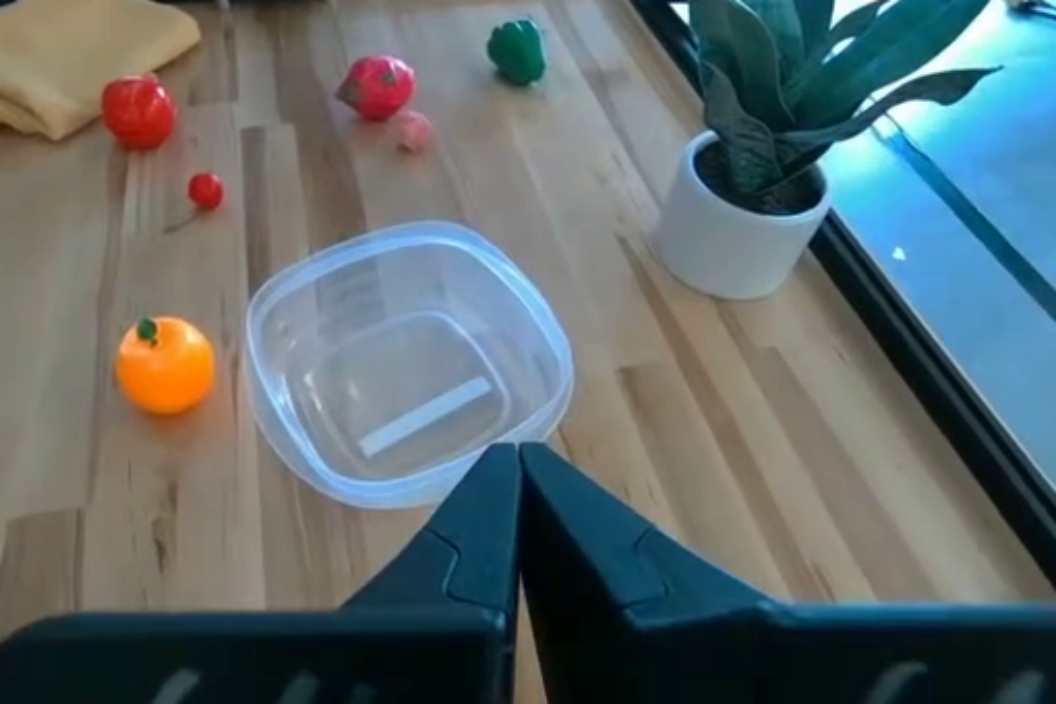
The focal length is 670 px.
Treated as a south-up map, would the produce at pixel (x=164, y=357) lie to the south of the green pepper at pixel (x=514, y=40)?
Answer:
no
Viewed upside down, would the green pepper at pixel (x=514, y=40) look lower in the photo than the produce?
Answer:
yes
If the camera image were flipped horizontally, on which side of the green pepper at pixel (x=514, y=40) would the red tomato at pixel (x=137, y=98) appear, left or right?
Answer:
right
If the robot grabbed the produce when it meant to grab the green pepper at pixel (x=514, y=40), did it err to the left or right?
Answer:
left
